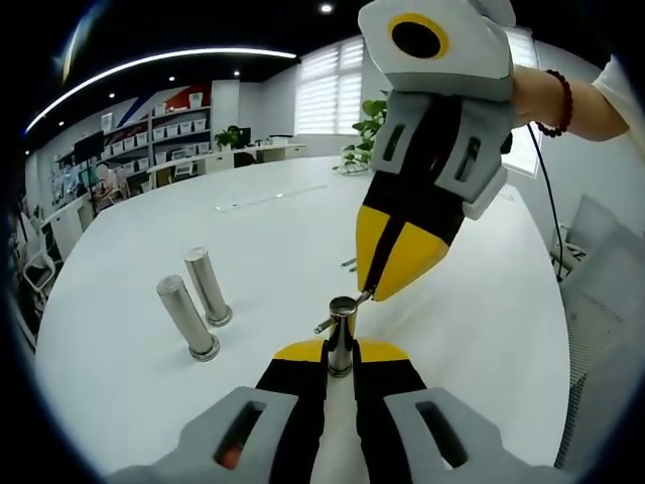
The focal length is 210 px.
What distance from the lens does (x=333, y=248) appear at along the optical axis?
0.883 feet

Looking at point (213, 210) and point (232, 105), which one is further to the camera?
point (232, 105)

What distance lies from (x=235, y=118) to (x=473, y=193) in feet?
19.118

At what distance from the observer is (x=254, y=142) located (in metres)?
3.377

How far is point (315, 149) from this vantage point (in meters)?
3.627

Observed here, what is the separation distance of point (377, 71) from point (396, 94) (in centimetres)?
317.6

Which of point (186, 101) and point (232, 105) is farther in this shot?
point (232, 105)

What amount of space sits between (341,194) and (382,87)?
275.0 cm

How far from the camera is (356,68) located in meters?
2.438

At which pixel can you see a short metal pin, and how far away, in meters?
(341, 333), 0.102 meters

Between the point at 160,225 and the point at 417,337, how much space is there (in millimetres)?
469

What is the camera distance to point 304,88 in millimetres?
3357

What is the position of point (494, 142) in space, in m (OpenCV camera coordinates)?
(0.076, -0.050, 0.073)

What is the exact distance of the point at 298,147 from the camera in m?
3.159

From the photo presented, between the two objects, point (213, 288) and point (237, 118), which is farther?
point (237, 118)

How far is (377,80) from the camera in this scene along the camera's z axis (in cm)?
225.8

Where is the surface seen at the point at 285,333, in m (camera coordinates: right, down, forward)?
(-0.040, 0.068, 0.152)

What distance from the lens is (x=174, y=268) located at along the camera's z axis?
0.208 meters
